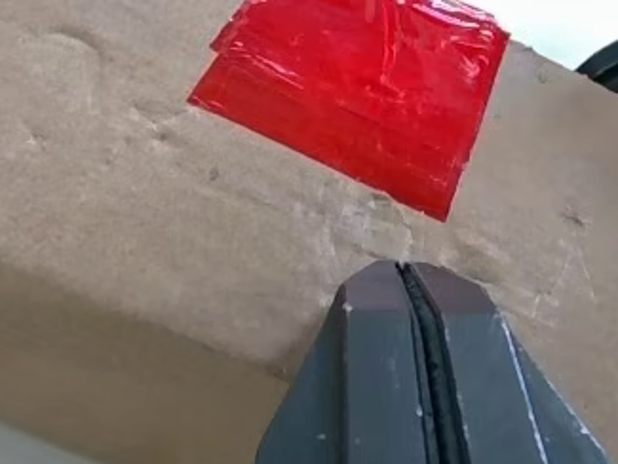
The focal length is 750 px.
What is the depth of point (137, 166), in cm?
11.5
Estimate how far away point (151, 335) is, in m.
0.101
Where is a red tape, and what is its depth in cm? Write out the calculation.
Location: (360, 69)
Endpoints: (238, 12), (479, 124)
Size in pixels = √((479 − 238)² + (124 − 12)²) = 266 px
Physical size ≈ 4.7 cm
Depth = focal length × physical size / size in pixels = 750 × 4.7 / 266 = 13.3 cm
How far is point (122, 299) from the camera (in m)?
0.098
